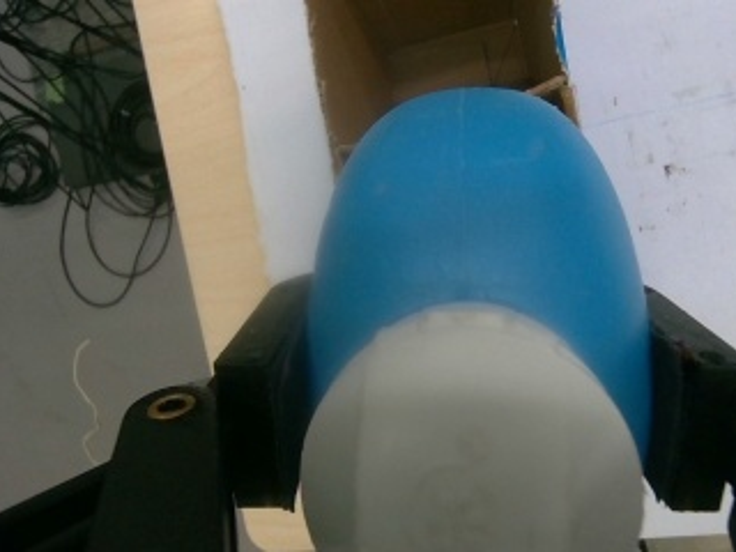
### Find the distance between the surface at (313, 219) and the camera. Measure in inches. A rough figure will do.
I'd say 16in.

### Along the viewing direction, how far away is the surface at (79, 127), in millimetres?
The camera is 1181mm from the surface at (79, 127).

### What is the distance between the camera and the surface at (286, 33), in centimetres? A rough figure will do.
39cm, roughly.

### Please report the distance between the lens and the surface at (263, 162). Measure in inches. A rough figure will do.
Maybe 16in.

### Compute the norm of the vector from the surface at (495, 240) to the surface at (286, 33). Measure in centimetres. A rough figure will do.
About 38cm apart.

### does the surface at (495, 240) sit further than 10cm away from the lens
No.

